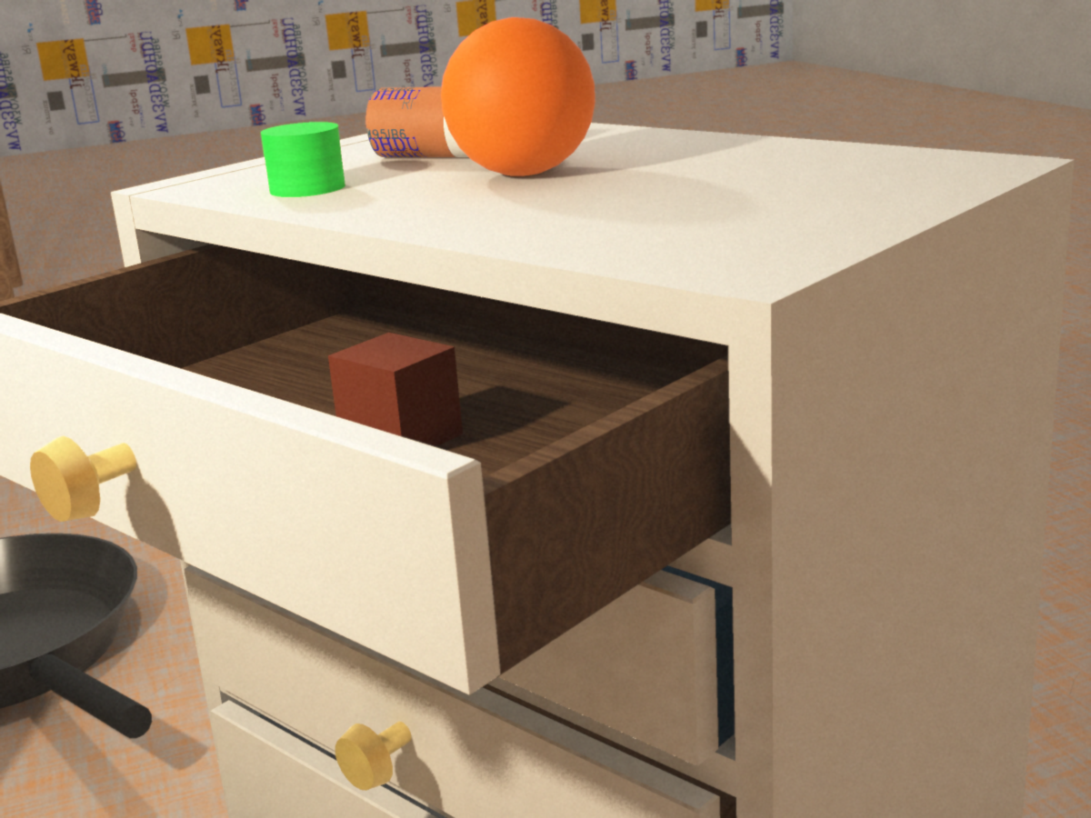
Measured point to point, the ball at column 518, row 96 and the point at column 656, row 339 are 4.6 inches apart.
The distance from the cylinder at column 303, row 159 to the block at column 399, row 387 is 5.4 inches.
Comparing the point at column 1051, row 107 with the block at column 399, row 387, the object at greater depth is the point at column 1051, row 107.
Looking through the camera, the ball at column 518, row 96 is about 21.3 inches away.
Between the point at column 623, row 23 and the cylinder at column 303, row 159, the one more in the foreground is the cylinder at column 303, row 159.
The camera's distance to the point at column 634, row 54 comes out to 156.2 inches.
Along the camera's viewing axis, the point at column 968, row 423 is 20.0 inches out.
